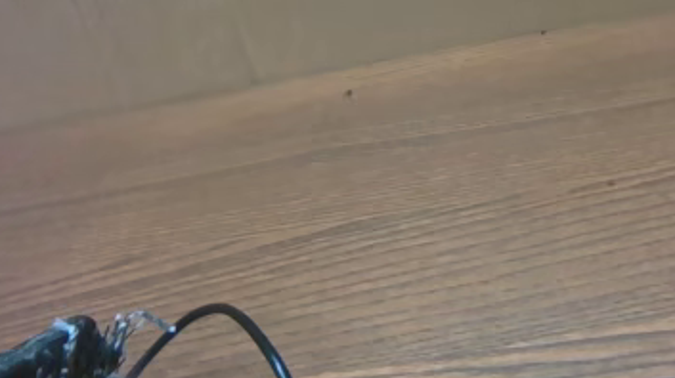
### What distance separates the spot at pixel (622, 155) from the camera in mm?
approximately 404 mm

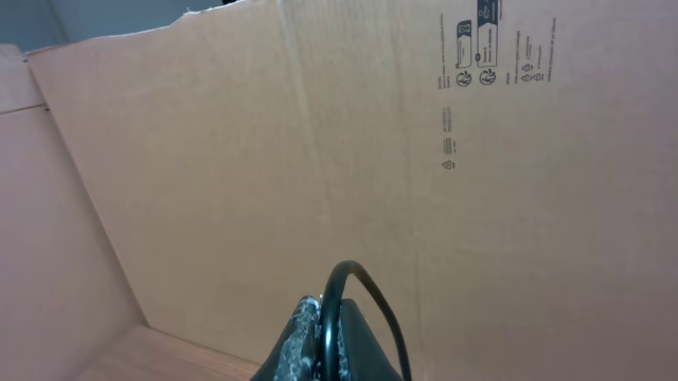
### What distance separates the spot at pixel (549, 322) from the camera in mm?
approximately 450 mm

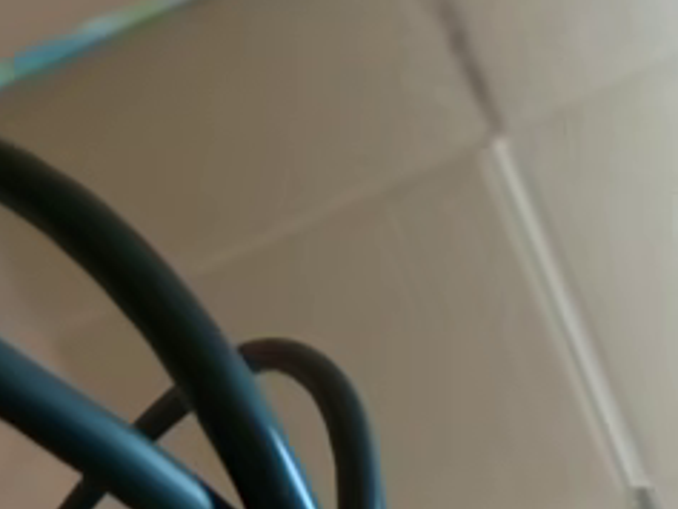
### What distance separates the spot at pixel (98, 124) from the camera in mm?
approximately 827 mm

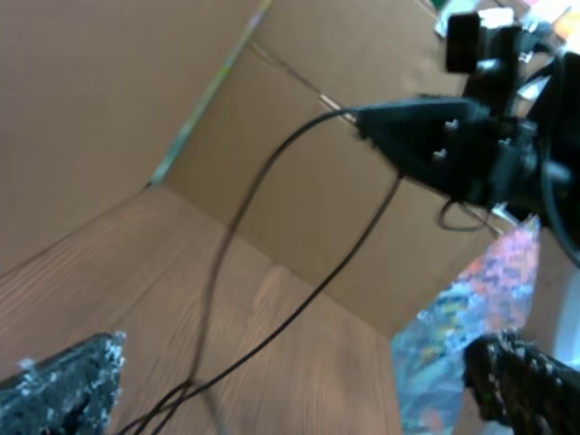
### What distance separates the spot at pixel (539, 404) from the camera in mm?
approximately 77 mm

